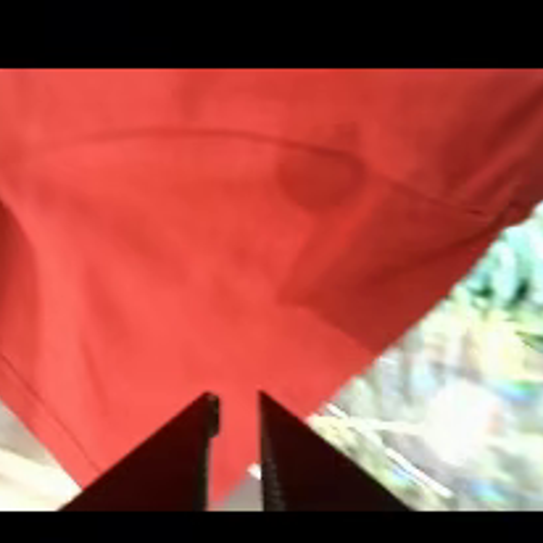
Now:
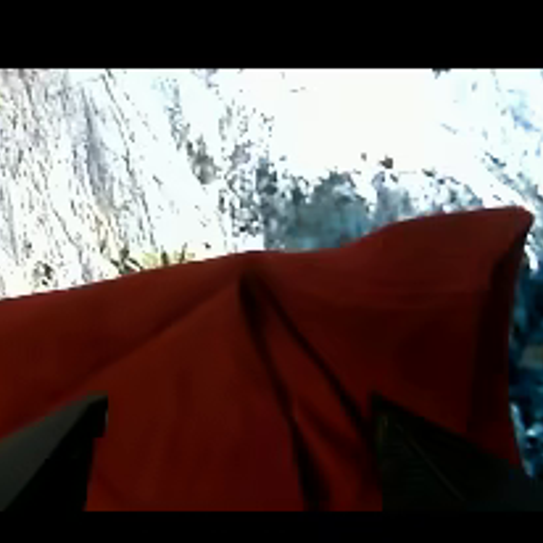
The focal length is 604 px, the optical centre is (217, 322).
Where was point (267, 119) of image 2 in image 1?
out of view
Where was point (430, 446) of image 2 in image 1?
on the gripper
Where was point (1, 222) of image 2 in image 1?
out of view
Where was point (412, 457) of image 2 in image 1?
on the gripper
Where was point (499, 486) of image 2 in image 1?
on the gripper
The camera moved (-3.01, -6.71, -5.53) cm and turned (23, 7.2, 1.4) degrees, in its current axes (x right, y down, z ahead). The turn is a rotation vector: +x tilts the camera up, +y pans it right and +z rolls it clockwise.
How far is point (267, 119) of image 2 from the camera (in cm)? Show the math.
Same point in image 1: out of view, so can't triangulate
Estimated depth ~ 23.5 cm
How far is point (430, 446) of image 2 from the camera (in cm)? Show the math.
Same point in image 1: it moves with the camera, so can't triangulate
Estimated depth ~ 12.2 cm
